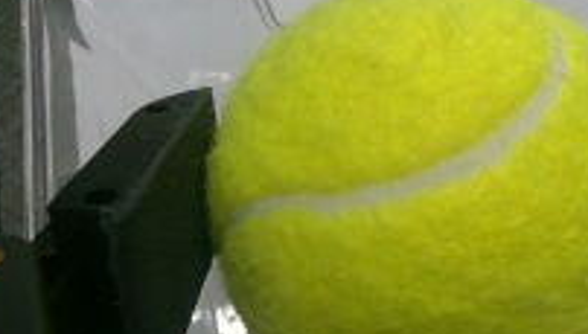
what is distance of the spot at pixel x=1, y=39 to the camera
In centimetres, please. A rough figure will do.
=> Approx. 110cm
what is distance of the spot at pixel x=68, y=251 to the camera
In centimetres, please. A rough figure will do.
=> Approx. 8cm
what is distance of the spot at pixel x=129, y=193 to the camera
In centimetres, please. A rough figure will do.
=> Approx. 8cm
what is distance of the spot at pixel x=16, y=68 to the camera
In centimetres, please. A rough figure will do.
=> Approx. 107cm
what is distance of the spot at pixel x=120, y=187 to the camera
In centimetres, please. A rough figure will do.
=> Approx. 8cm
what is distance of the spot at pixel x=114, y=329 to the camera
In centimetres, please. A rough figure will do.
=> Approx. 8cm
